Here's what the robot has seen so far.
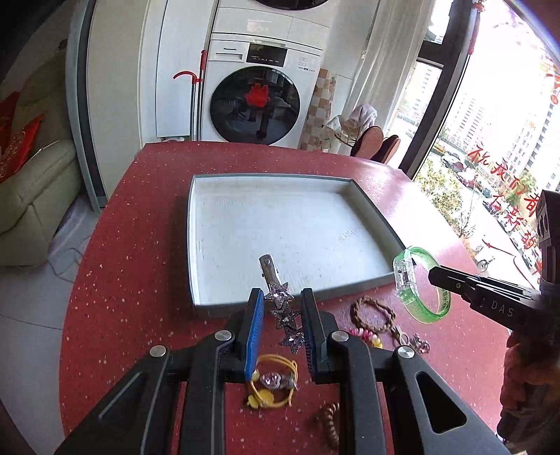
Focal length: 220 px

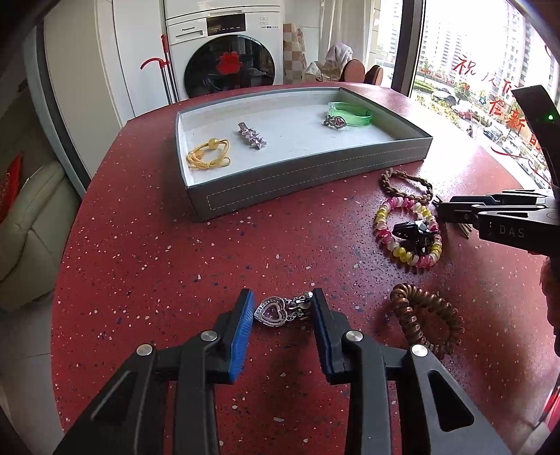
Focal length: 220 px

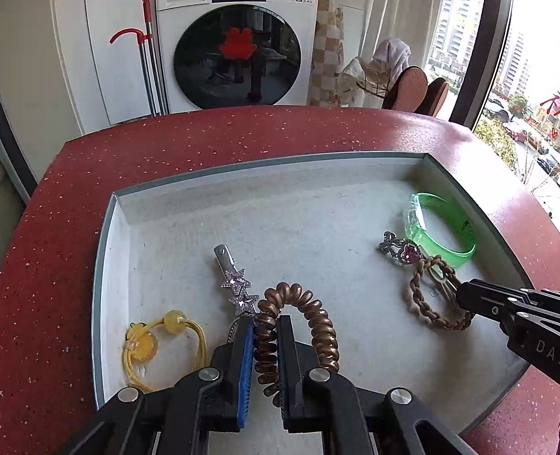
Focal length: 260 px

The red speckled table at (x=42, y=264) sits 15.5 centimeters from the camera.
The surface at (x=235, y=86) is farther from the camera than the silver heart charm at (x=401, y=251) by 77.2 centimeters.
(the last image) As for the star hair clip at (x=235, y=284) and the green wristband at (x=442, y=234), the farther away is the green wristband.
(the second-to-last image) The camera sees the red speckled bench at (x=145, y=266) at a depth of 14.5 centimeters.
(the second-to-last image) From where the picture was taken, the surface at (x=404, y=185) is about 20.0 centimeters away.
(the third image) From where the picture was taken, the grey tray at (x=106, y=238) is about 13.7 centimeters away.
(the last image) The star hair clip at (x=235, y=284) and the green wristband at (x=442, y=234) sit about 18.0 centimeters from each other.
